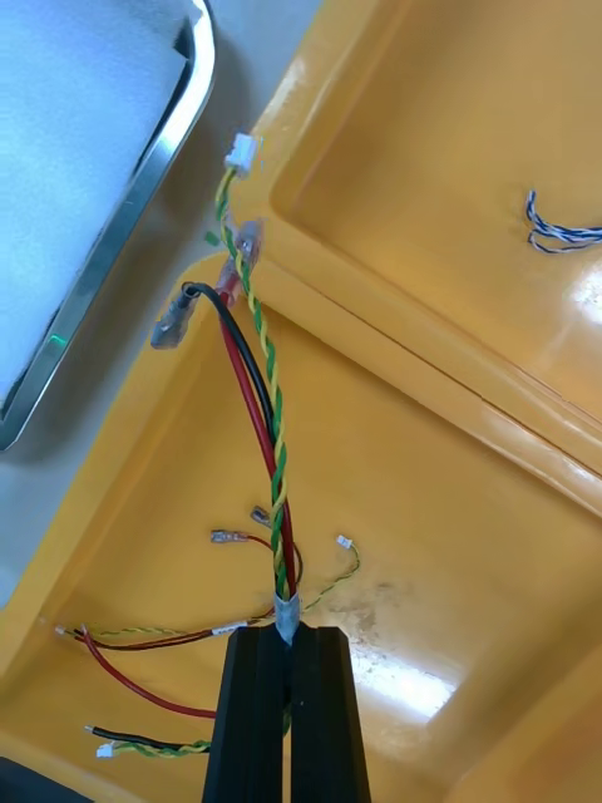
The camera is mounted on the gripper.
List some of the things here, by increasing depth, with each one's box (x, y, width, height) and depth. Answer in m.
yellow plastic bin: [0, 0, 602, 803], 0.194 m
metal tray: [0, 0, 216, 452], 0.200 m
white foam sheet: [0, 0, 184, 404], 0.228 m
blue white twisted wire: [525, 191, 77, 62], 0.241 m

